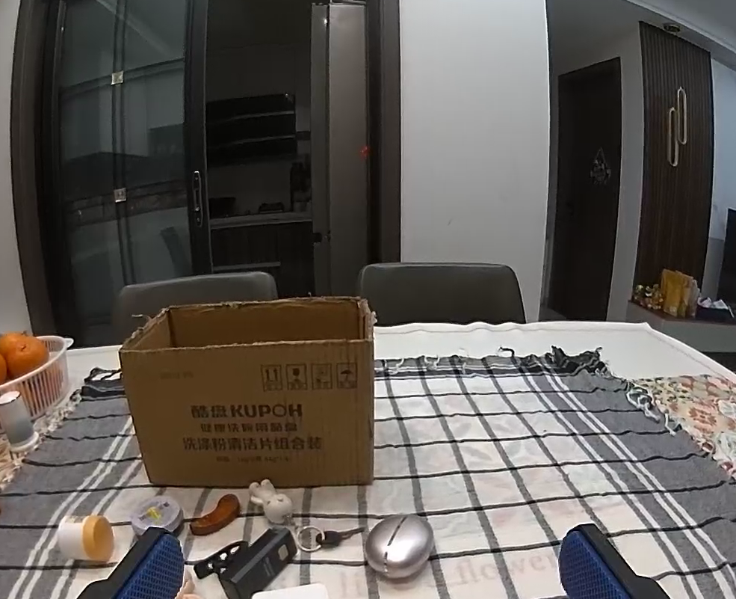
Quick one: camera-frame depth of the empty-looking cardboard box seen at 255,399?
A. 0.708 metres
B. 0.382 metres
B
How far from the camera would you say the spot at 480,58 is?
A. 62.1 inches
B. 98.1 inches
A
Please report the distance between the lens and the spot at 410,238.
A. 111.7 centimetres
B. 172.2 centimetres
B
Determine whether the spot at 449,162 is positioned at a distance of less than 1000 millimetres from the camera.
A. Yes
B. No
B
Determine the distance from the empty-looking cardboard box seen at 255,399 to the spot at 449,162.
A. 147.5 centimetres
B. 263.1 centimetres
A
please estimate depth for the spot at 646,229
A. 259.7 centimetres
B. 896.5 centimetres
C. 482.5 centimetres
A
